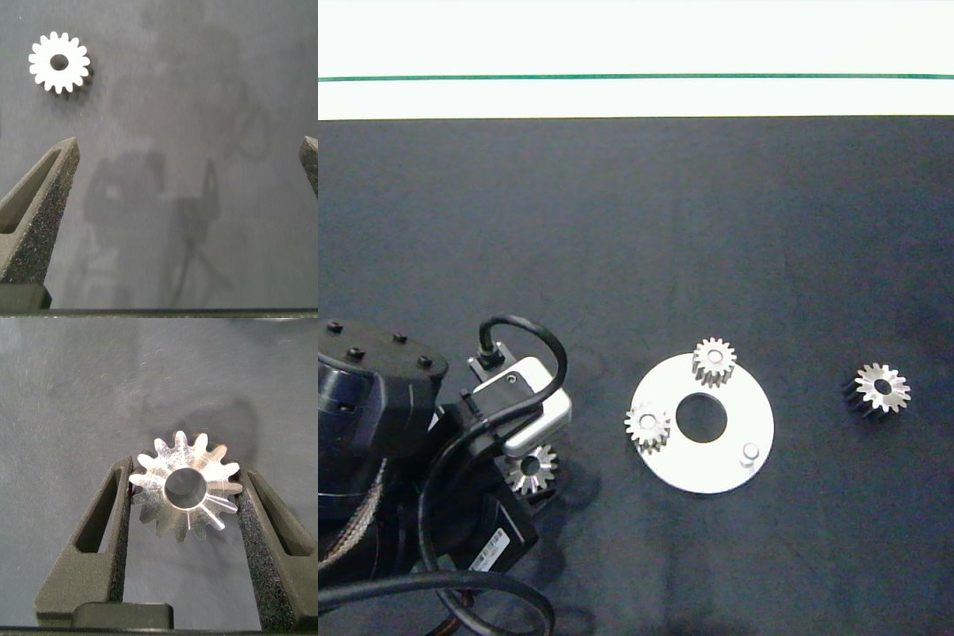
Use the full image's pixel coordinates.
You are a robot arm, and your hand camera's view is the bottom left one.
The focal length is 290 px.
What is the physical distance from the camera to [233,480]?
110 millimetres

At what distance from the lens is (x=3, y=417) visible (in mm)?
170

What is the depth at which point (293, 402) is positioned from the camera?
0.523 feet

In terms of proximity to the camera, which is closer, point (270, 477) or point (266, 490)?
point (266, 490)

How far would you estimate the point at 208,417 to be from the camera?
16.3 cm

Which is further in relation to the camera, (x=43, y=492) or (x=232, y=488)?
(x=43, y=492)

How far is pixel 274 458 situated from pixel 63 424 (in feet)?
0.405

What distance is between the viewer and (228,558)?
175 millimetres

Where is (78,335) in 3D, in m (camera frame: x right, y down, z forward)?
(-0.045, -0.079, 0.160)

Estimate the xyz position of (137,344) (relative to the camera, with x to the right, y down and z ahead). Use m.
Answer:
(-0.012, -0.074, 0.159)

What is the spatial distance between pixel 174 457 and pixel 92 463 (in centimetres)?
7.9

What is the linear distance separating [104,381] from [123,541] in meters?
0.107

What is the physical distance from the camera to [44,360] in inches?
6.43

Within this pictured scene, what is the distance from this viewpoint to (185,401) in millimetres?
162

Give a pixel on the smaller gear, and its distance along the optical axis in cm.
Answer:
(160, 498), 10.5 cm

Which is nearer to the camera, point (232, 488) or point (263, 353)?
point (232, 488)

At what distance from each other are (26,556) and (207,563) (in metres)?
0.114

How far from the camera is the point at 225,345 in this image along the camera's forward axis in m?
0.156
